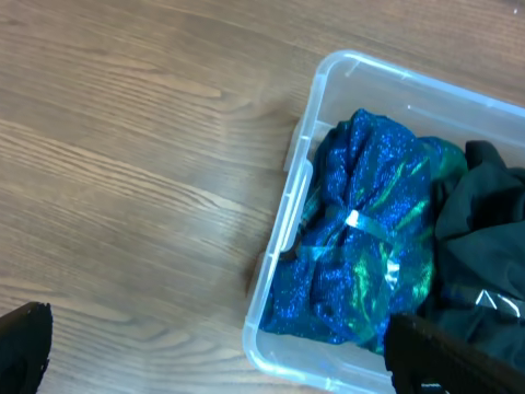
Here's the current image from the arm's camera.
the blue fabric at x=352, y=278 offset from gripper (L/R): 11.1 centimeters to the right
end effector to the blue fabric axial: 17.0 centimeters
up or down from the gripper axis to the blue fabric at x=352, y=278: down
